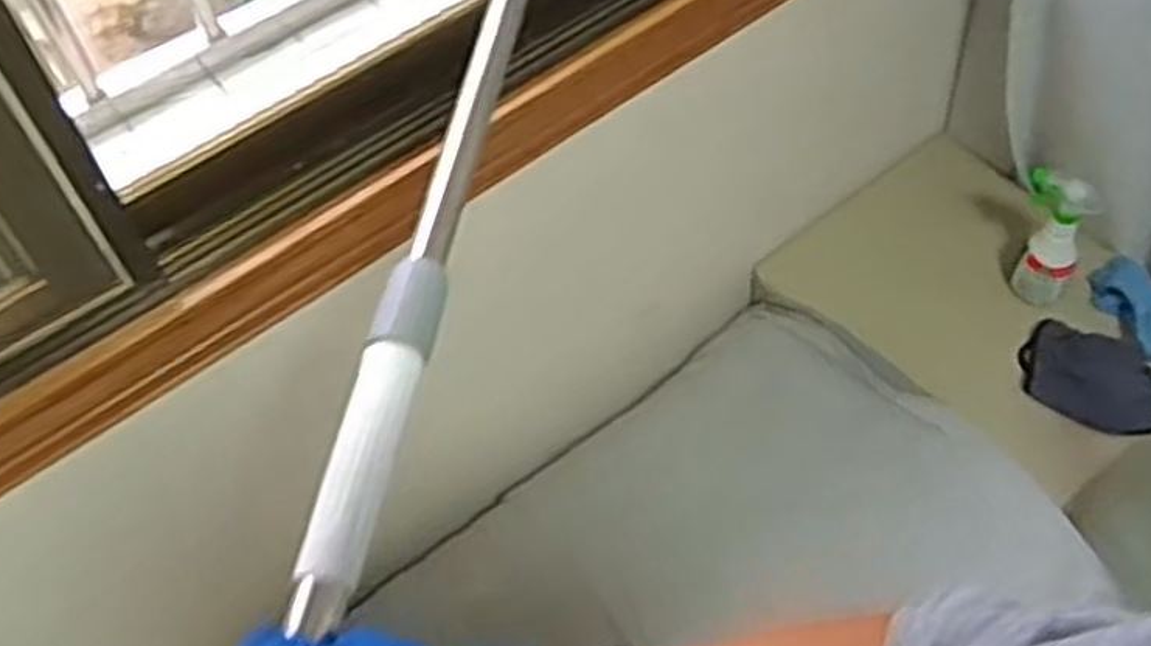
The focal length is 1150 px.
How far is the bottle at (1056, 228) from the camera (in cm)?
146.0
